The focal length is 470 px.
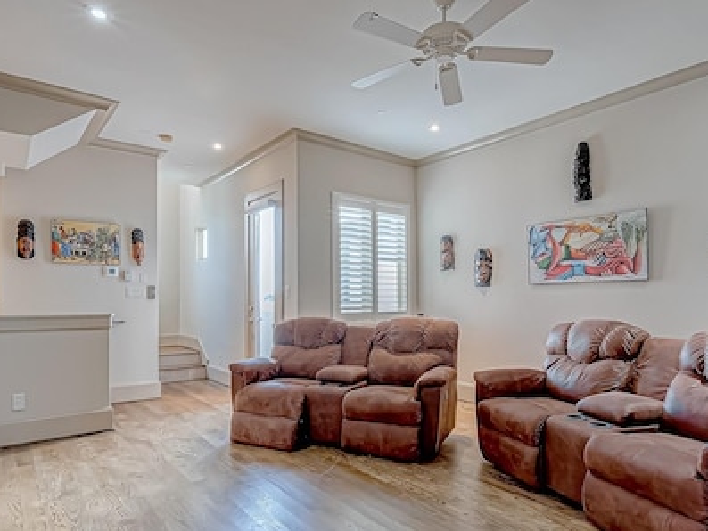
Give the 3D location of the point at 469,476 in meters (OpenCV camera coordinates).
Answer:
(0.78, 1.44, 3.12)

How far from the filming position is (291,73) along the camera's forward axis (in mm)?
3808

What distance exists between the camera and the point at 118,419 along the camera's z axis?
4.52m

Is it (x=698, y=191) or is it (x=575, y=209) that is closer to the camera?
(x=698, y=191)

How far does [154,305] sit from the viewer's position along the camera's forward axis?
5.55 metres

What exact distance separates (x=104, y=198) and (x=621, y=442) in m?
5.35

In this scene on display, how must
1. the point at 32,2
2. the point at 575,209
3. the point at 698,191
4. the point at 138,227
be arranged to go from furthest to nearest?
the point at 138,227, the point at 575,209, the point at 698,191, the point at 32,2

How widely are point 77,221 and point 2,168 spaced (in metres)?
0.80

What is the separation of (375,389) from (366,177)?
2.86 m

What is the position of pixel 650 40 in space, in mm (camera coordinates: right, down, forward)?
(2044, -1544, 3401)

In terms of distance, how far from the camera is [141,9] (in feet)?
9.74

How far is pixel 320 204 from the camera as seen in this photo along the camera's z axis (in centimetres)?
523

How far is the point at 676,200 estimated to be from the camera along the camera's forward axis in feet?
12.8

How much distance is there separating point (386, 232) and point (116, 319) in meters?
3.28

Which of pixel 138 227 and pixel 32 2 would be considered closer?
pixel 32 2

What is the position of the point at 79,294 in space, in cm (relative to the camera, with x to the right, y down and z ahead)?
(-298, 34, 509)

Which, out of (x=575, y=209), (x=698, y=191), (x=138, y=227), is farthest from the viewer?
(x=138, y=227)

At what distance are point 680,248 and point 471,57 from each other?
7.85 feet

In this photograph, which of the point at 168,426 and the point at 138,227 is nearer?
the point at 168,426

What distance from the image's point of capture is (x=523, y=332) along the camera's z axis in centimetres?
490

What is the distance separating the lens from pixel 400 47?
3.41 meters

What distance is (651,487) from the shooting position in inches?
82.1

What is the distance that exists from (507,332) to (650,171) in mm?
1987
